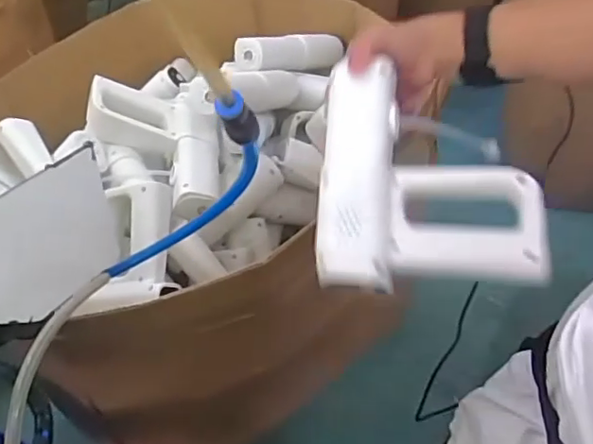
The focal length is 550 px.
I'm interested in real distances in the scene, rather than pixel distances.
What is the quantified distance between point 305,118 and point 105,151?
0.32 m

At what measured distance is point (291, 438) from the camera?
110.7 cm

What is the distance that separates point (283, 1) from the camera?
3.296 ft

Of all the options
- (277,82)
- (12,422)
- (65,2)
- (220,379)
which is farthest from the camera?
(65,2)

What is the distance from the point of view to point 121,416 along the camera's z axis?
2.345 ft

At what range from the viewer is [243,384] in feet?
2.54

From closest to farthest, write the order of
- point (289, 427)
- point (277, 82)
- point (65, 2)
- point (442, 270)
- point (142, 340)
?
point (442, 270) < point (142, 340) < point (277, 82) < point (289, 427) < point (65, 2)

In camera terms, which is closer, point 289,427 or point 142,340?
point 142,340

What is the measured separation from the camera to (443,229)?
0.47 meters

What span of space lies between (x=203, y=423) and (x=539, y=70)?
0.64m

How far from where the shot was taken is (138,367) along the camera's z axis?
655 mm

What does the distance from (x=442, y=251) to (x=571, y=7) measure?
241 millimetres

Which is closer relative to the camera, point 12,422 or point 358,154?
point 12,422

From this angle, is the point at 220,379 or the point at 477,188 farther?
the point at 220,379

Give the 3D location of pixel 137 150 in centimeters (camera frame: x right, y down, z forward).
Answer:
(-22.9, -10.3, 78.8)

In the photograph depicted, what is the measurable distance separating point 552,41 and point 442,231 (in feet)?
0.67

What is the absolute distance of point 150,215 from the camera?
0.66 m

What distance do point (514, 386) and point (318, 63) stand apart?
0.63 m

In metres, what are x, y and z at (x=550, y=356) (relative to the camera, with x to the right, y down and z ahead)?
(0.231, 0.123, 0.513)

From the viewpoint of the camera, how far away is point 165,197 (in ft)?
2.19

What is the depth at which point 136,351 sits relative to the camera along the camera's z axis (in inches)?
24.97

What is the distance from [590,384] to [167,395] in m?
0.50

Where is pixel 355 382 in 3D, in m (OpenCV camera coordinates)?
(0.119, 0.326, 1.133)
